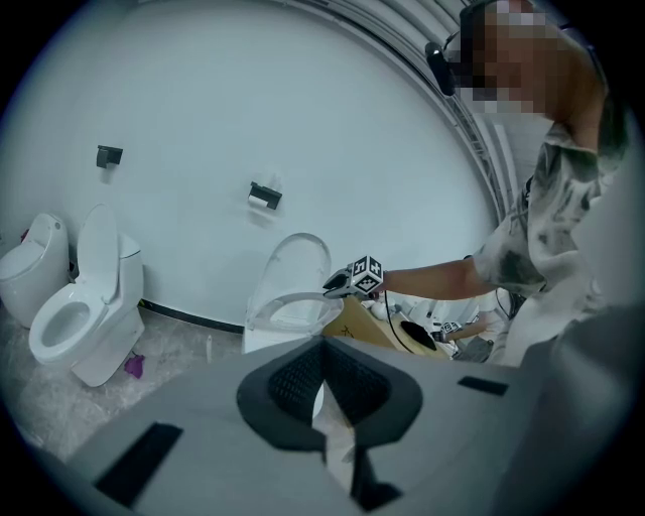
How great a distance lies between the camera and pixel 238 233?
33.55 inches

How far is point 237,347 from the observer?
3.323 ft

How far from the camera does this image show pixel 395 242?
1250 mm

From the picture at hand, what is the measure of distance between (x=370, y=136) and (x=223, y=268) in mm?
1338

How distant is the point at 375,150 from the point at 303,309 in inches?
46.19

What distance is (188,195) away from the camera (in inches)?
26.46

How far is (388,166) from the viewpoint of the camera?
3.181 ft

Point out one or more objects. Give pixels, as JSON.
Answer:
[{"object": "toilet", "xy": [292, 302]}]

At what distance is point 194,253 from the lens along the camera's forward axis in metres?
0.799

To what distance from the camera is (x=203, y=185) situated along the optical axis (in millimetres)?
684

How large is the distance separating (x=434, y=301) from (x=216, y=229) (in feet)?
8.773

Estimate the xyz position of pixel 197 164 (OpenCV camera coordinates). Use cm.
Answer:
(-71.2, -53.5, 62.7)

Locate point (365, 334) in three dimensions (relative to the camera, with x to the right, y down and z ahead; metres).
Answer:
(0.291, 0.516, 0.958)

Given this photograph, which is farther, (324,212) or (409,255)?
(409,255)

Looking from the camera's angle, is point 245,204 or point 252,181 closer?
point 252,181

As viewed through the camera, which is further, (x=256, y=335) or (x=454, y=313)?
(x=454, y=313)

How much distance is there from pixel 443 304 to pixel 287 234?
250.2cm

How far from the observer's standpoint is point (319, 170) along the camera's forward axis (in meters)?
0.855
